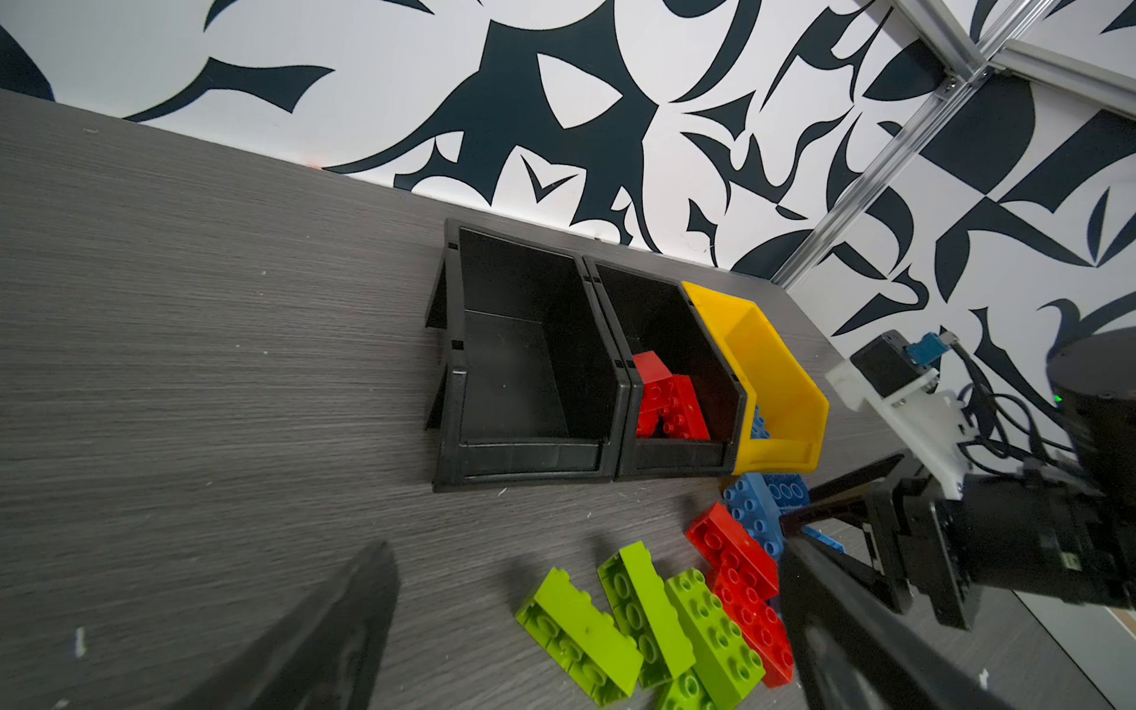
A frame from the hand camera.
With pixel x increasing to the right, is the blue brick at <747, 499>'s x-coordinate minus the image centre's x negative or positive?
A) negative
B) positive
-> B) positive
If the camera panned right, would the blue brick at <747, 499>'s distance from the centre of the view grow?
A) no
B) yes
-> A) no
